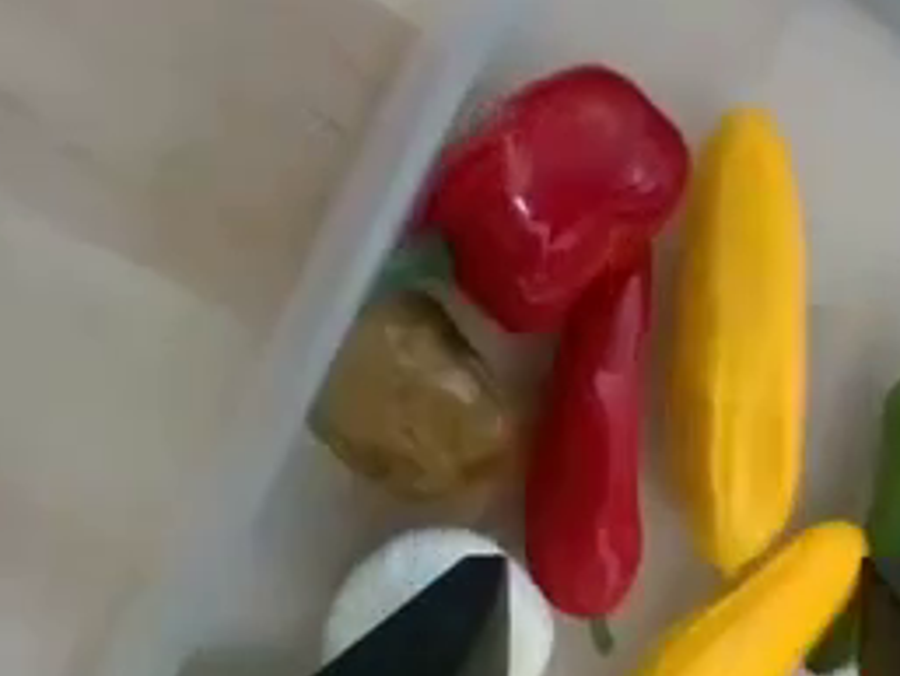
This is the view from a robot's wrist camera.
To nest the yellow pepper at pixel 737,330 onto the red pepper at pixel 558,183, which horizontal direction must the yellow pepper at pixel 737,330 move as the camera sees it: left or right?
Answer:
left
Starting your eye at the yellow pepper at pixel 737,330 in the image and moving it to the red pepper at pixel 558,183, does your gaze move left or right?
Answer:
left
